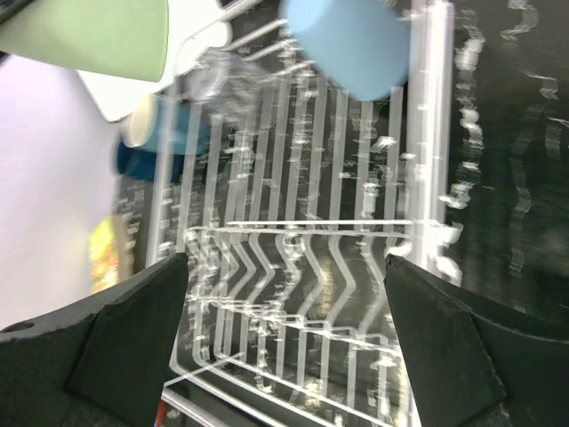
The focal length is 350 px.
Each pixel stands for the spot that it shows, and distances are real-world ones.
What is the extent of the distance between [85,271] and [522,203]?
0.820 meters

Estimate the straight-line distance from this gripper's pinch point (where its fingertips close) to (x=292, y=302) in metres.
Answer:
0.263

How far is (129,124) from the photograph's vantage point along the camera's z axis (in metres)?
0.519

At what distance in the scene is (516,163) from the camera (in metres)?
0.269

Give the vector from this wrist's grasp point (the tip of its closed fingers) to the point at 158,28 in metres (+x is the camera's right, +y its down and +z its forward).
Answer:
(-0.081, -0.141, 0.073)

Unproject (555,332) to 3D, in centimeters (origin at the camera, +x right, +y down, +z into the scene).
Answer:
(5.2, 2.3, 6.8)

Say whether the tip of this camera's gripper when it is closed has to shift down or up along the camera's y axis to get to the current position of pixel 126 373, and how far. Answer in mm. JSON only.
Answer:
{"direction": "down", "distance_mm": 23}

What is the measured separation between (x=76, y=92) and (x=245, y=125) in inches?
20.75

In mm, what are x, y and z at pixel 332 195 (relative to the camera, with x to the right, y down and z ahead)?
(49, -24, 381)

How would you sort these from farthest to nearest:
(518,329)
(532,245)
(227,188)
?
(227,188), (532,245), (518,329)

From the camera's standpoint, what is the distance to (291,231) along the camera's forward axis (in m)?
0.415

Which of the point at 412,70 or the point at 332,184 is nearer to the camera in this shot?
the point at 412,70

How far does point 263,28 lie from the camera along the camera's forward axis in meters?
0.497

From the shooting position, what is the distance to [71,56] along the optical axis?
0.716 ft

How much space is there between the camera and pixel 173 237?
589 mm

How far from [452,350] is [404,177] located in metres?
0.262

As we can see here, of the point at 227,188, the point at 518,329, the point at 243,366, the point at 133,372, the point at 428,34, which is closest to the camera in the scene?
the point at 518,329

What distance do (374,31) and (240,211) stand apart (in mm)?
284

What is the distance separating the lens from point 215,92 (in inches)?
14.96

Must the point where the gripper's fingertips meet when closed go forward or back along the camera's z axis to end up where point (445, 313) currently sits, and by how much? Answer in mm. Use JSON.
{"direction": "back", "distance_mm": 60}

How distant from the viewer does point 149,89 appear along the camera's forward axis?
2.102 ft

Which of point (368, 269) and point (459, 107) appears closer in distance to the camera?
point (459, 107)

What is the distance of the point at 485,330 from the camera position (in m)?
0.072

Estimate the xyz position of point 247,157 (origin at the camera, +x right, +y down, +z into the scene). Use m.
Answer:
(-0.056, -0.084, 0.485)

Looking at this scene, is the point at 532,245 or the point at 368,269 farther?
the point at 368,269

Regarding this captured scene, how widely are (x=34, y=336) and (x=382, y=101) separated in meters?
0.352

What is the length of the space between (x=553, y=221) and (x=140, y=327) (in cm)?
27.9
